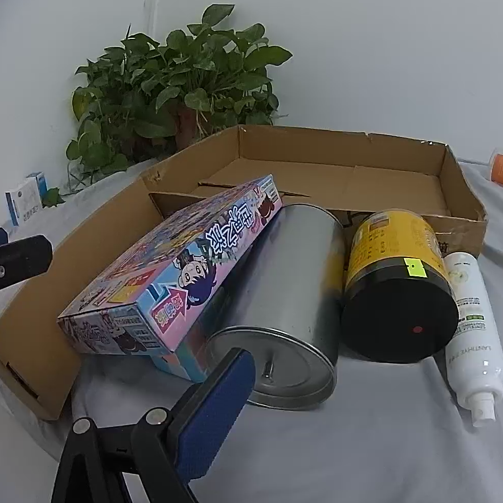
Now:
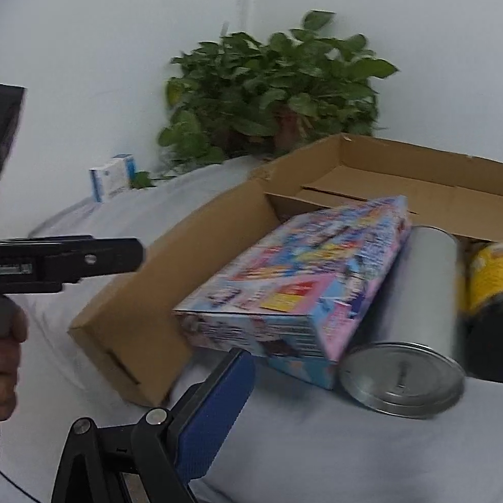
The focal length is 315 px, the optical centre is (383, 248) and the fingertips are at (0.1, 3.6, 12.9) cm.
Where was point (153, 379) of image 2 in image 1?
[50, 392]
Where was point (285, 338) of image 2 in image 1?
[127, 331]
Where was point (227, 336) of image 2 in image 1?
[93, 337]
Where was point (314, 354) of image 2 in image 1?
[153, 345]
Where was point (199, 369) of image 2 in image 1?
[95, 376]
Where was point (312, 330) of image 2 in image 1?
[142, 319]
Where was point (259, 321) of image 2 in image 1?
[106, 316]
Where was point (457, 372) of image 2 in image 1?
[319, 355]
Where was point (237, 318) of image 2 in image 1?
[93, 315]
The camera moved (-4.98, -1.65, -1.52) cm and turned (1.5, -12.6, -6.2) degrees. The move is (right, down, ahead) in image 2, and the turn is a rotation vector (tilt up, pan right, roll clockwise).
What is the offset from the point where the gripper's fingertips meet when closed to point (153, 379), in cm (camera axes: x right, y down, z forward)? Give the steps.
In image 1: (50, 392)
Lens distortion: too large to triangulate
Estimated depth ≈ 15.6 cm
Right of the camera ≈ -15.5 cm
Down from the camera ≈ 8.9 cm
Offset = (right, down, depth) − fingertips = (-15.5, 8.9, 15.6) − (0.1, 3.6, 12.9) = (-15.6, 5.3, 2.7) cm
Would closing now pinch that exact spot? no
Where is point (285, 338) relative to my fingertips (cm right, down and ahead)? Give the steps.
In image 1: (127, 331)
Lens distortion: too large to triangulate
Estimated depth ≈ 14.5 cm
Right of the camera ≈ -4.8 cm
Down from the camera ≈ 4.4 cm
Offset = (right, down, depth) − fingertips = (-4.8, 4.4, 14.5) − (0.1, 3.6, 12.9) = (-4.9, 0.8, 1.6) cm
Would closing now pinch that exact spot? maybe
